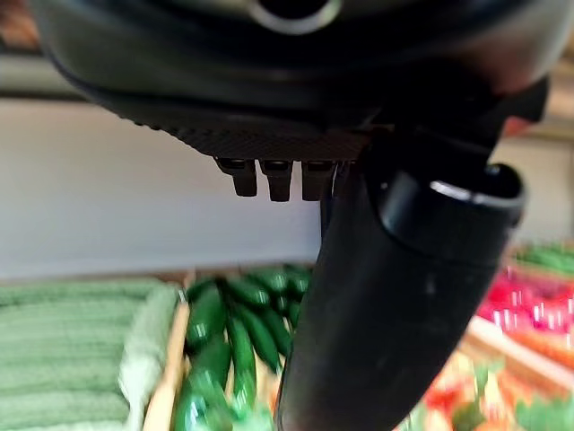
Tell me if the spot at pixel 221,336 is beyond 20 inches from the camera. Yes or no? No.
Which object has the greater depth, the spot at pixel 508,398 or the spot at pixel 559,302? The spot at pixel 559,302.
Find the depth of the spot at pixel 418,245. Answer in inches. 2 inches.
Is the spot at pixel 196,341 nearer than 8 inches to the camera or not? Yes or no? No.
